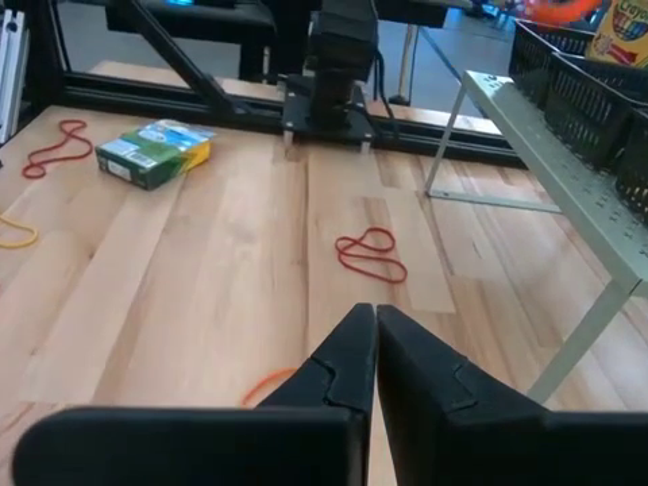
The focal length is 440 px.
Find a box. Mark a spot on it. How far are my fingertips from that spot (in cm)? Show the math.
Where the fingertips would meet: pixel (381, 320), depth ≈ 10.9 cm
Box: pixel (158, 150), depth ≈ 46.7 cm
Forward = object depth − fingertip depth = 46.7 − 10.9 = 35.8 cm
Right of the fingertips ≈ -20.4 cm
Down from the fingertips ≈ -12.1 cm
Distance = √(forward² + right² + down²) = √(35.8² + (-20.4)² + (-12.1)²) = 42.9 cm
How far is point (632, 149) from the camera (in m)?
0.27
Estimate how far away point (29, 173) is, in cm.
44.2
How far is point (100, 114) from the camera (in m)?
0.56
